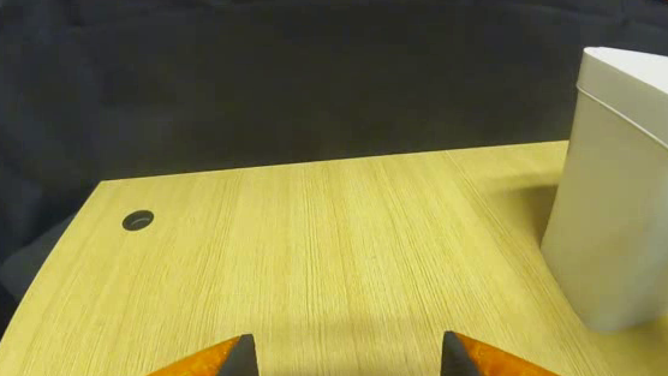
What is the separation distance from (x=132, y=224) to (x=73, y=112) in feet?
0.712

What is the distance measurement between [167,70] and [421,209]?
1.352ft

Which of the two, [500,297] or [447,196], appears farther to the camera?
[447,196]

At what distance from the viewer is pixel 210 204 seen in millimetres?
550

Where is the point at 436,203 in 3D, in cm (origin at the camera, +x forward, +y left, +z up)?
(52.5, -14.4, -2.5)

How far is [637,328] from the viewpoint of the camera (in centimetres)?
29.7

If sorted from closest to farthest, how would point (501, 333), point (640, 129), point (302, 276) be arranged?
point (640, 129) < point (501, 333) < point (302, 276)

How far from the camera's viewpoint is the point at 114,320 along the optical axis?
0.372 meters

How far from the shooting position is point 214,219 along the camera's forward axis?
1.729ft

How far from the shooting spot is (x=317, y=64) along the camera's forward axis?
0.498 m

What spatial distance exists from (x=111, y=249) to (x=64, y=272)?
0.276ft

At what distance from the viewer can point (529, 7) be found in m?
0.461

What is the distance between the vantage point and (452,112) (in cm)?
58.0

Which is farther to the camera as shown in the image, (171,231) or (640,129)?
(171,231)

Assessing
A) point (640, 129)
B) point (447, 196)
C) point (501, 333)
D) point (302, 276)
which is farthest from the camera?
point (447, 196)

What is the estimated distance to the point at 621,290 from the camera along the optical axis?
280 mm

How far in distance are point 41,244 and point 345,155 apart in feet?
1.895

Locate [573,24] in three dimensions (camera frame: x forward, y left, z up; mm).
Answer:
(483, -388, 299)

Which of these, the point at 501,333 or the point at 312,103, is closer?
the point at 501,333

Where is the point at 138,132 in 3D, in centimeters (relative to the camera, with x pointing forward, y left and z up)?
(52.9, 29.9, 9.3)

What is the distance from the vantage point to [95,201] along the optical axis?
1.848 ft

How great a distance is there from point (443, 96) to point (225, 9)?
0.350 m

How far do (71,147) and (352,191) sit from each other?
465mm
